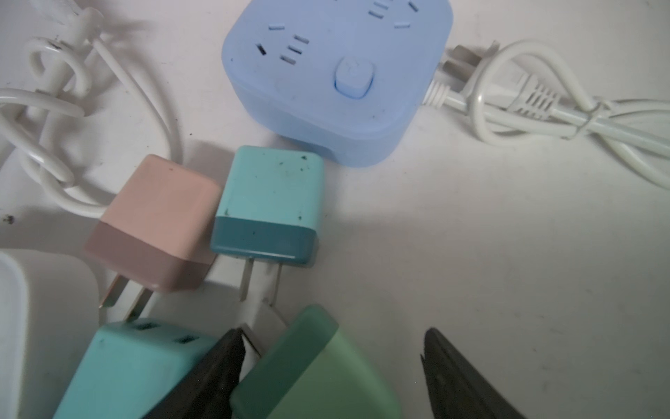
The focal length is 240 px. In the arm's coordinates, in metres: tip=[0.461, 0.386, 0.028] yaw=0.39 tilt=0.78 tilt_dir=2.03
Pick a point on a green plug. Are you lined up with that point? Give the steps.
Green plug: at (315, 370)
Spot straight below the gripper: (331, 340)
Gap right in the picture ≈ -0.005 m
Gap up in the picture ≈ -0.006 m
Picture right, in the arm's axes = (cos(yaw), sin(yaw)) = (cos(0.39), sin(0.39)) = (0.925, 0.380)
Picture up, in the arm's axes = (-sin(yaw), cos(yaw)) = (-0.380, 0.925)
Move = gap right × picture right + gap up × picture up = -0.005 × (0.925, 0.380) + (-0.006) × (-0.380, 0.925) = (-0.002, -0.007) m
New position = tip + move = (0.461, 0.386) + (-0.002, -0.007) = (0.459, 0.379) m
Distance to move = √((-0.002)² + (-0.007)²) = 0.007 m
Lined up (within 0.02 m)? 0.007 < 0.02, so yes
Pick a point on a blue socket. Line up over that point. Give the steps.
Blue socket: at (337, 72)
Spot straight below the gripper: (331, 340)
Gap right in the picture ≈ 0.004 m
Gap up in the picture ≈ 0.104 m
Picture right, in the arm's axes = (cos(yaw), sin(yaw)) = (cos(0.39), sin(0.39)) = (0.925, 0.380)
Picture up, in the arm's axes = (-sin(yaw), cos(yaw)) = (-0.380, 0.925)
Move = gap right × picture right + gap up × picture up = 0.004 × (0.925, 0.380) + 0.104 × (-0.380, 0.925) = (-0.036, 0.098) m
New position = tip + move = (0.461, 0.386) + (-0.036, 0.098) = (0.425, 0.484) m
Distance to move = √((-0.036)² + 0.098²) = 0.104 m
Already lined up (within 0.02 m)? 0.104 ≥ 0.02, so no
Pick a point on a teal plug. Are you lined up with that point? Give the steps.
Teal plug: at (269, 203)
Spot straight below the gripper: (331, 340)
Gap right in the picture ≈ -0.024 m
Gap up in the picture ≈ 0.050 m
Picture right, in the arm's axes = (cos(yaw), sin(yaw)) = (cos(0.39), sin(0.39)) = (0.925, 0.380)
Picture up, in the arm's axes = (-sin(yaw), cos(yaw)) = (-0.380, 0.925)
Move = gap right × picture right + gap up × picture up = -0.024 × (0.925, 0.380) + 0.050 × (-0.380, 0.925) = (-0.041, 0.037) m
New position = tip + move = (0.461, 0.386) + (-0.041, 0.037) = (0.420, 0.423) m
Distance to move = √((-0.041)² + 0.037²) = 0.055 m
Lined up (within 0.02 m)? 0.055 ≥ 0.02, so no
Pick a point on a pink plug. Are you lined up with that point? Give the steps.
Pink plug: at (155, 217)
Spot straight below the gripper: (331, 340)
Gap right in the picture ≈ -0.069 m
Gap up in the picture ≈ 0.045 m
Picture right, in the arm's axes = (cos(yaw), sin(yaw)) = (cos(0.39), sin(0.39)) = (0.925, 0.380)
Picture up, in the arm's axes = (-sin(yaw), cos(yaw)) = (-0.380, 0.925)
Move = gap right × picture right + gap up × picture up = -0.069 × (0.925, 0.380) + 0.045 × (-0.380, 0.925) = (-0.081, 0.015) m
New position = tip + move = (0.461, 0.386) + (-0.081, 0.015) = (0.380, 0.401) m
Distance to move = √((-0.081)² + 0.015²) = 0.082 m
Lined up (within 0.02 m)? 0.082 ≥ 0.02, so no
